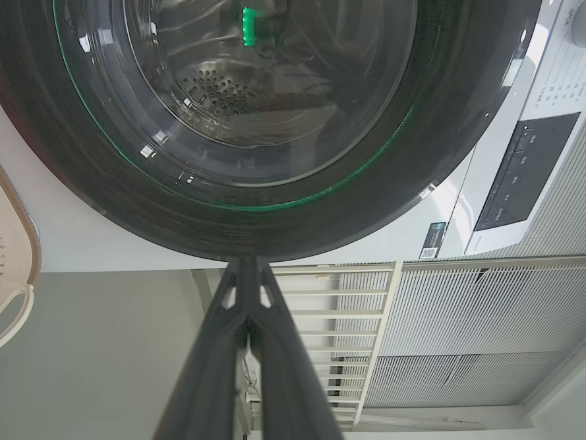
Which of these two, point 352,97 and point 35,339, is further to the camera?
point 35,339

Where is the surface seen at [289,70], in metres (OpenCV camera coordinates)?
(-0.004, -0.170, 0.375)

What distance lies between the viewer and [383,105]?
37.2cm

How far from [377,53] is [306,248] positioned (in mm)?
229

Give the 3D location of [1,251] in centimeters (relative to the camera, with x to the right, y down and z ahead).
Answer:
(-41.5, 4.4, 39.7)

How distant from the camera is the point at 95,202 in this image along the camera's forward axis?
1.195 feet

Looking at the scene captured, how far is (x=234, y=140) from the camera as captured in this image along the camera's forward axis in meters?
0.407

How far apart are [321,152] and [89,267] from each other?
38.2 cm

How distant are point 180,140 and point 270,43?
0.508 ft

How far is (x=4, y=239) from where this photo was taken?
1.291 ft

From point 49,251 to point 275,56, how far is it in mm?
426

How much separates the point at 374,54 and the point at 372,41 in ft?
0.042

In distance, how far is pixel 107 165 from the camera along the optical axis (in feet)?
1.169

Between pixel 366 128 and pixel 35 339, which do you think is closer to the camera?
pixel 366 128

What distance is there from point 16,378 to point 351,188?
692mm

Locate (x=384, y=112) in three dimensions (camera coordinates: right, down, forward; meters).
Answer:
(0.099, -0.117, 0.371)

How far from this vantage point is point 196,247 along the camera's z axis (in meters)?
0.403

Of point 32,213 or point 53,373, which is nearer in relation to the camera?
point 32,213

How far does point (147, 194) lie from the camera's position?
380 mm

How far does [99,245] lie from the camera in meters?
0.433

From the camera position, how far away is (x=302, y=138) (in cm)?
41.0
